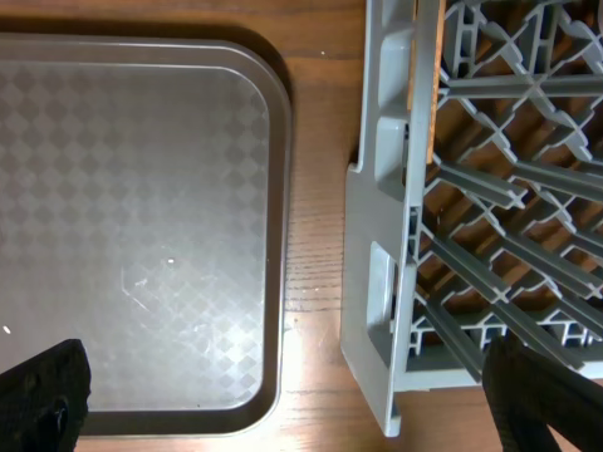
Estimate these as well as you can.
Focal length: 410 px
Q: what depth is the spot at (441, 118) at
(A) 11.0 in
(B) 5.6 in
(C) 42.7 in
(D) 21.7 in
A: (A) 11.0 in
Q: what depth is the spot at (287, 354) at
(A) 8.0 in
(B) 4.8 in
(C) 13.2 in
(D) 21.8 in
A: (C) 13.2 in
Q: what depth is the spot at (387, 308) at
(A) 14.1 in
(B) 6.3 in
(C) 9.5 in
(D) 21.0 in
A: (C) 9.5 in
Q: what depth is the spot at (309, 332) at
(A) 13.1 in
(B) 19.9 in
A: (A) 13.1 in
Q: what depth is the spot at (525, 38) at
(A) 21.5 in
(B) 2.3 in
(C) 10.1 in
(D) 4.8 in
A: (C) 10.1 in
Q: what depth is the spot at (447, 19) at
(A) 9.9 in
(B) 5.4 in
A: (A) 9.9 in
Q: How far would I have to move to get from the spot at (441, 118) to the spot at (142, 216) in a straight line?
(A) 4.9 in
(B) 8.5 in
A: (B) 8.5 in
